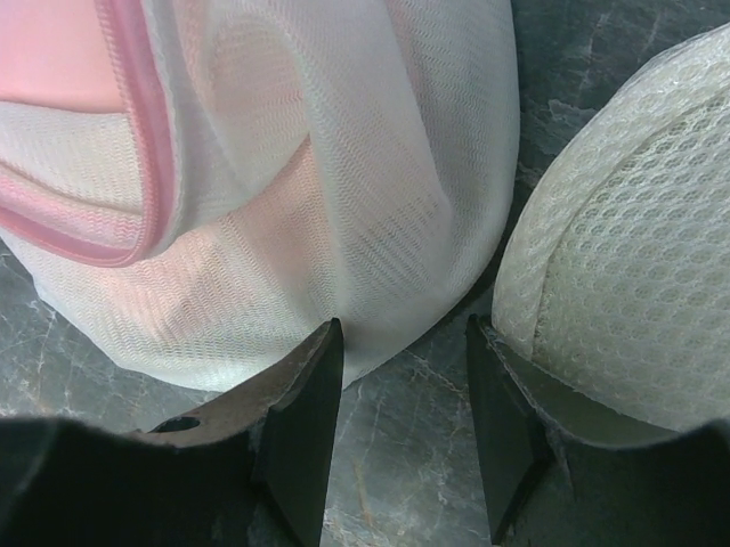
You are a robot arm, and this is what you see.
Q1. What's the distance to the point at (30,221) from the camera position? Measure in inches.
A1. 5.3 inches.

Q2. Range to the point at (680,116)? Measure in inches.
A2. That's 4.3 inches.

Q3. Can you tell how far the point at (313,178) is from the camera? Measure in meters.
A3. Depth: 0.124 meters.

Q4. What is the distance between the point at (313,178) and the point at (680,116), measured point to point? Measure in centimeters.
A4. It's about 9.0 centimeters.

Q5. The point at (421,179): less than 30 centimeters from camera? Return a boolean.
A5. True

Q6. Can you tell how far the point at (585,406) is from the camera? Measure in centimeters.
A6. Approximately 8.0 centimeters.

